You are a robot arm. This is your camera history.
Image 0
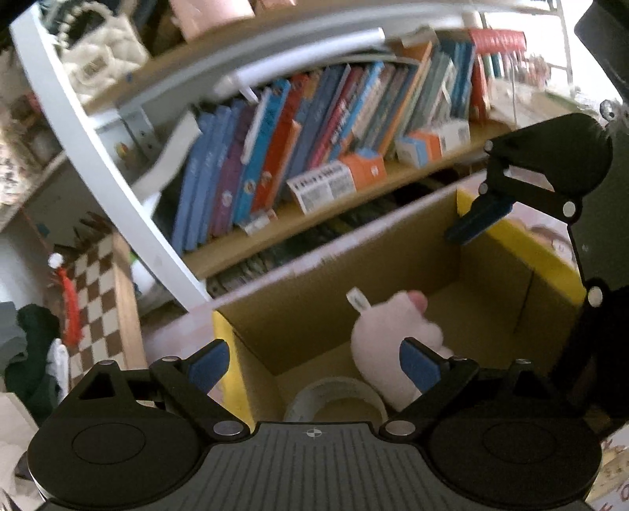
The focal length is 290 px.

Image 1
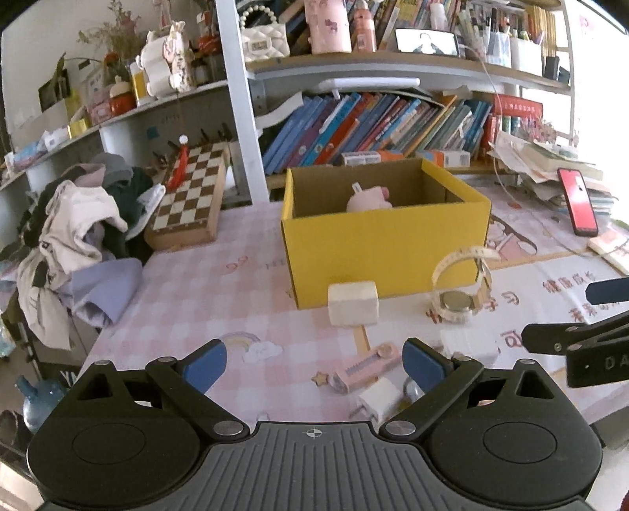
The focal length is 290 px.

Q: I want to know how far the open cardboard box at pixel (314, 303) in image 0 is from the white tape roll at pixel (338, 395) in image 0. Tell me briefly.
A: Close to 8.6cm.
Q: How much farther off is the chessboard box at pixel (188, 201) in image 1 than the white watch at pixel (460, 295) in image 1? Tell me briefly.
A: 22.1cm behind.
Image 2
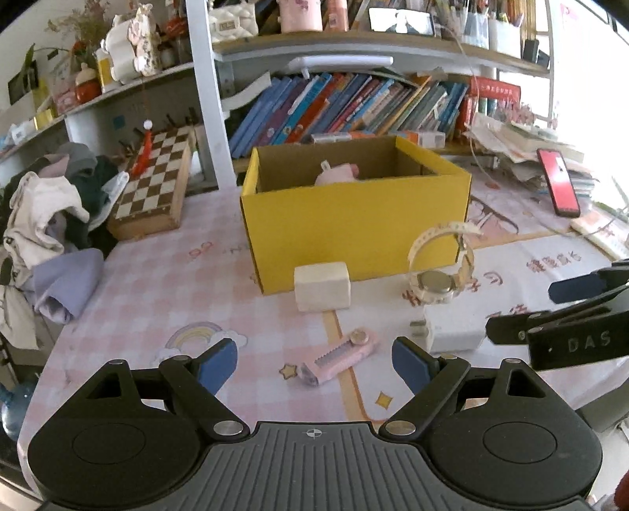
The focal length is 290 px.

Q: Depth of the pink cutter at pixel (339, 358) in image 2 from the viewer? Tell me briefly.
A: About 23.3cm from the camera.
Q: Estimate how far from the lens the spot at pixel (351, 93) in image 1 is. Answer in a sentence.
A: Its depth is about 62.1cm.
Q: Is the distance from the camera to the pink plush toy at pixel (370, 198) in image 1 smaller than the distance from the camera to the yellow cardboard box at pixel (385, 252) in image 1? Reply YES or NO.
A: NO
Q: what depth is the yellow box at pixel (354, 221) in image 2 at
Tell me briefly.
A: Roughly 28.1cm from the viewpoint.
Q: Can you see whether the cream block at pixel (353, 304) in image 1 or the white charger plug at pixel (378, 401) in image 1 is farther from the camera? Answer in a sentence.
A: The cream block is further.
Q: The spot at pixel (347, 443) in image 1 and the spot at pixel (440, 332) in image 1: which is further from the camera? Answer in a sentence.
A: The more distant is the spot at pixel (440, 332) in image 1.
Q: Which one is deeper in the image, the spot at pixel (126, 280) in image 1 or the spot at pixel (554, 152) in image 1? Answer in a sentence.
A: The spot at pixel (554, 152) in image 1 sits farther back.
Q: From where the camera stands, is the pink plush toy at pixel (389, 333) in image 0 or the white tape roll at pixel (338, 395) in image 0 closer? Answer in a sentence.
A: That would be the pink plush toy.
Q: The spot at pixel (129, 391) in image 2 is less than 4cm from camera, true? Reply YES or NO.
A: NO
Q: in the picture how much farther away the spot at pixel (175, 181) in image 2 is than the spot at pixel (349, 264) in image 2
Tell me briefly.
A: Approximately 16.9cm.
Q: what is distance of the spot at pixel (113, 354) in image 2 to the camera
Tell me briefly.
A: Looks like 26.1cm.
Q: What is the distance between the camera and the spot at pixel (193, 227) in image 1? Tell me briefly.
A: 50.4cm from the camera.
